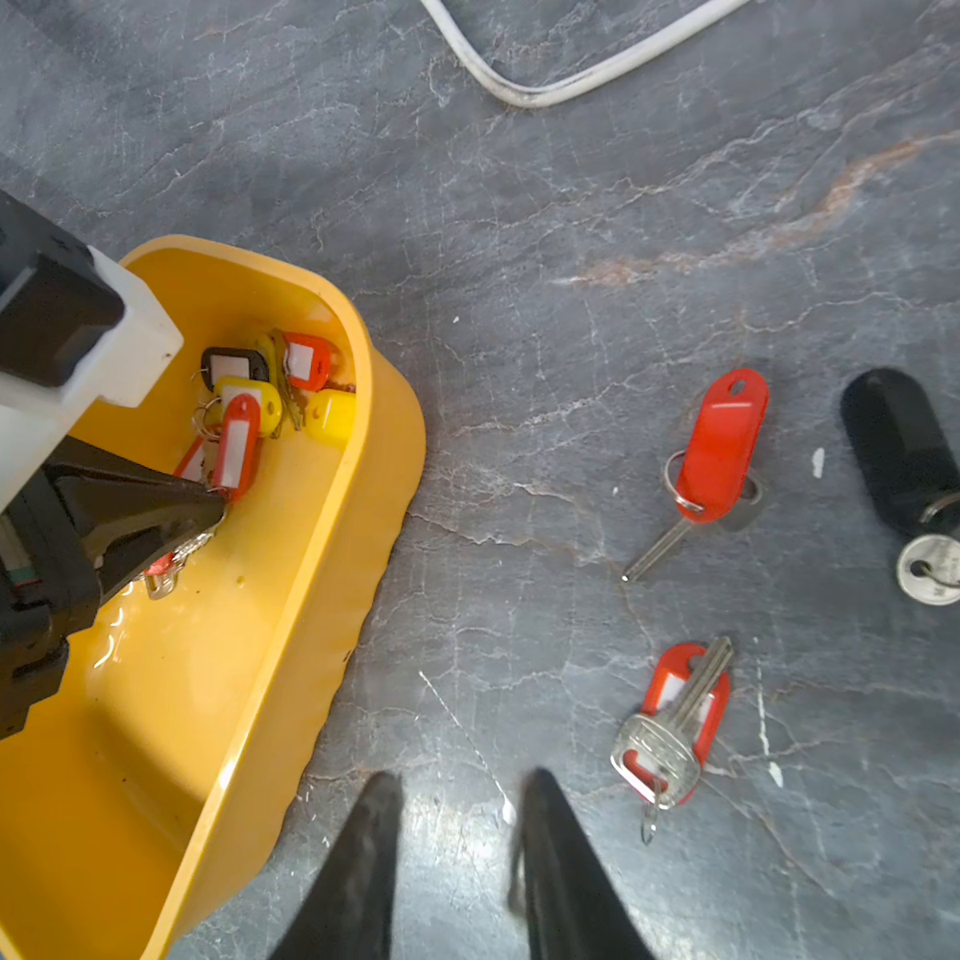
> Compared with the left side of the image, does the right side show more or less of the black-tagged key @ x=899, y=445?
More
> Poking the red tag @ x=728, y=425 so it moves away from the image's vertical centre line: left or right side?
Left
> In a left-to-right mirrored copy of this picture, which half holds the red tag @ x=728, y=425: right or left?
Left
